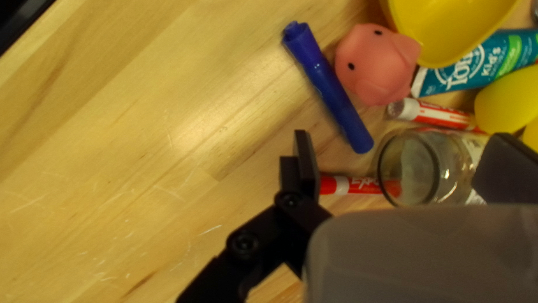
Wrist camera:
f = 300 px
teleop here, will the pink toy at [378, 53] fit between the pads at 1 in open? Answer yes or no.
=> no
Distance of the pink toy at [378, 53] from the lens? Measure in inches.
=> 6.2
